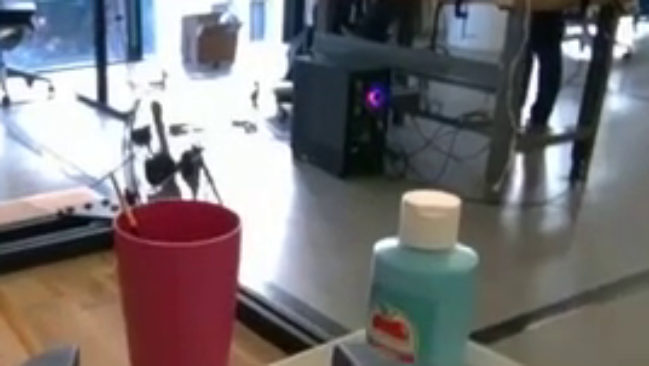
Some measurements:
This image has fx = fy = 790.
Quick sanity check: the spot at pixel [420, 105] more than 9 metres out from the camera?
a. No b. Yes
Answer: a
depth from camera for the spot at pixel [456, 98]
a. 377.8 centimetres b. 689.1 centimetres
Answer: a
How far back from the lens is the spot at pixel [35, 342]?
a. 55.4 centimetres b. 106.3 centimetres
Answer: a
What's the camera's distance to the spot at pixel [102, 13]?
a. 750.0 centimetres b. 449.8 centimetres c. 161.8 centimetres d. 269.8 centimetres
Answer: b
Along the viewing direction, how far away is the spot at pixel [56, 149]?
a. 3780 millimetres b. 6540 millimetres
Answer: a
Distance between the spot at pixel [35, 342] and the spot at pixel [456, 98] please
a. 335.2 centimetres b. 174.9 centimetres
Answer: a
